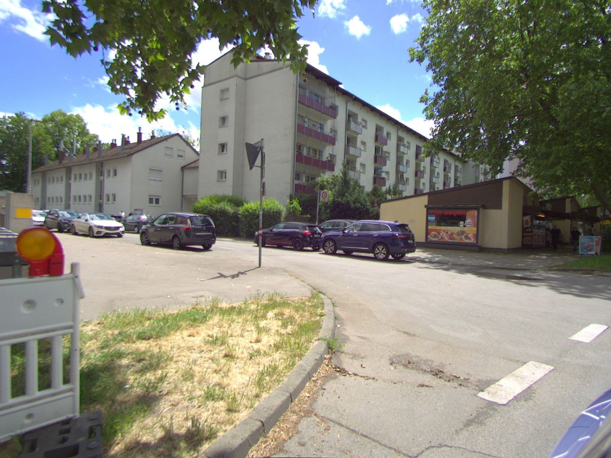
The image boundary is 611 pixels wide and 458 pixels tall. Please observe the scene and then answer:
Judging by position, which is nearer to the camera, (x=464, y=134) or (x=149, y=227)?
(x=149, y=227)

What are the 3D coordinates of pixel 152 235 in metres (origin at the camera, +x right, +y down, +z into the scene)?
(-7.14, 0.29, 17.37)

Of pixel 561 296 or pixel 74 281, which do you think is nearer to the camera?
pixel 74 281

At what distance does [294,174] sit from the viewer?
1503 inches

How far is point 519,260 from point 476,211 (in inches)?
232

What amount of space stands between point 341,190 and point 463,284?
19.1m

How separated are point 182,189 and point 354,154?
21.1m

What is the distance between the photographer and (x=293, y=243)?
19.6m

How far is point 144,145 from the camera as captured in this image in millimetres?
40772

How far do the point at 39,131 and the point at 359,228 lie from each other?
2524 inches

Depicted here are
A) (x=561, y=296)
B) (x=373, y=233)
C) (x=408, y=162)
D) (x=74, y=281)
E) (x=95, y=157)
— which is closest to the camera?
(x=74, y=281)

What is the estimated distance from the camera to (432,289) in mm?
8970

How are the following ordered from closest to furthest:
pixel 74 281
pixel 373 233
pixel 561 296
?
pixel 74 281, pixel 561 296, pixel 373 233

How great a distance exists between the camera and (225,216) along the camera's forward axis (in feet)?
93.9

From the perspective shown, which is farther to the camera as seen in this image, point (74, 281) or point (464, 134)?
point (464, 134)

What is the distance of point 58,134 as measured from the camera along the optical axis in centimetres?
6936

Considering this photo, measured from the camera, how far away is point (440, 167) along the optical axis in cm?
7212

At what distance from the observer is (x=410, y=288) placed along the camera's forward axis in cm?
907

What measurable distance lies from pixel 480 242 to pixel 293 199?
54.9 feet

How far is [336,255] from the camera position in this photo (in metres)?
17.2

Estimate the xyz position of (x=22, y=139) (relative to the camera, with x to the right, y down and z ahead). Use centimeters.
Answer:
(-4543, -1385, 5886)

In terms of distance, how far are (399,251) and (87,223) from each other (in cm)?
1812

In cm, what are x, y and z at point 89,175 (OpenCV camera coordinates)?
(-2671, -633, 4576)
